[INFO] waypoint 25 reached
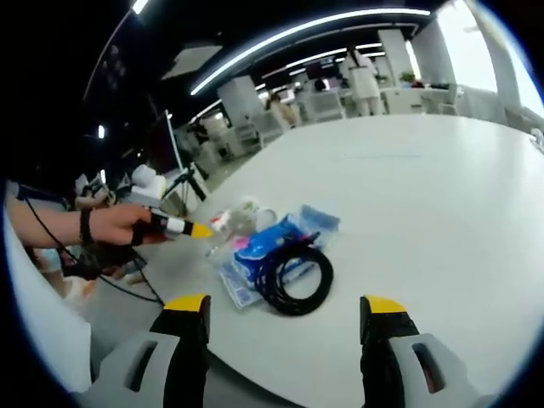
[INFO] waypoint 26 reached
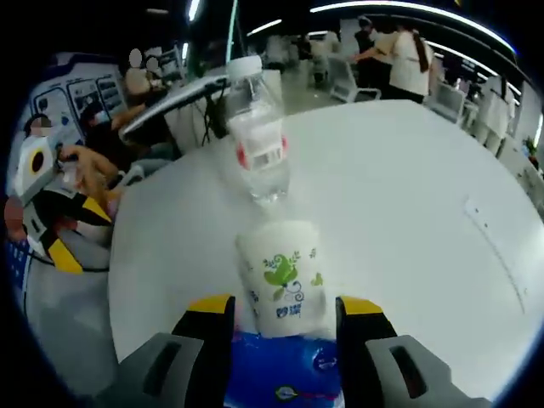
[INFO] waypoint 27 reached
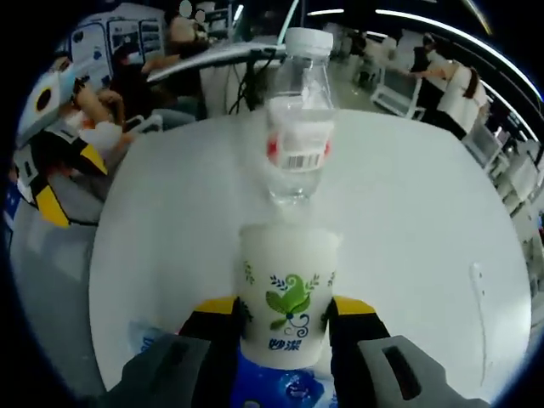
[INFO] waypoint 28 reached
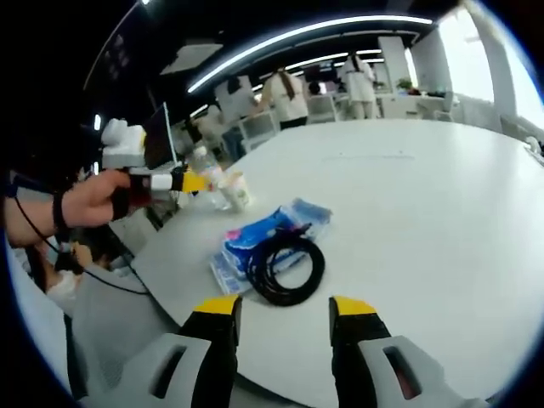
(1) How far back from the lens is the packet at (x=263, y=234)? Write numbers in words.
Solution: Twelve inches.
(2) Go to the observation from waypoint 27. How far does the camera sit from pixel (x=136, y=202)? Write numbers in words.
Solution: Eight inches.
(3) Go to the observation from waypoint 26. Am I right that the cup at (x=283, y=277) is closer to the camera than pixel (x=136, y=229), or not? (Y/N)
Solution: Y.
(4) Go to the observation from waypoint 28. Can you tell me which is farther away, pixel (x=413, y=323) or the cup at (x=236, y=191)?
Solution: The cup at (x=236, y=191).
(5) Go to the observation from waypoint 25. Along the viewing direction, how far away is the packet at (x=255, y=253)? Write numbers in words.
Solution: Twelve inches.
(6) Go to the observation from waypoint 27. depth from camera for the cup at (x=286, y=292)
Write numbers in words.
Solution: Three inches.
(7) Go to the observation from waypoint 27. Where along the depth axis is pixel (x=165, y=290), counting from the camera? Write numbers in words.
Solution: Six inches.
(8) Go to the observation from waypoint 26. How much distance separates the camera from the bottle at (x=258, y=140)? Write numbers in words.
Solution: Six inches.
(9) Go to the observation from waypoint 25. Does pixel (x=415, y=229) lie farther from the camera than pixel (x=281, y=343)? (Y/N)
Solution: Y.
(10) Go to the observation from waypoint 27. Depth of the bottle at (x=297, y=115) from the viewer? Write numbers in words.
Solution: Four inches.
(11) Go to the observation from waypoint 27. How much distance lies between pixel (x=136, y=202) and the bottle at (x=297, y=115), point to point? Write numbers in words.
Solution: Ten inches.
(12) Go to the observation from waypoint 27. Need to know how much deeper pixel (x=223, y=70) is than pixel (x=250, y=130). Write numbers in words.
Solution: Thirty inches.
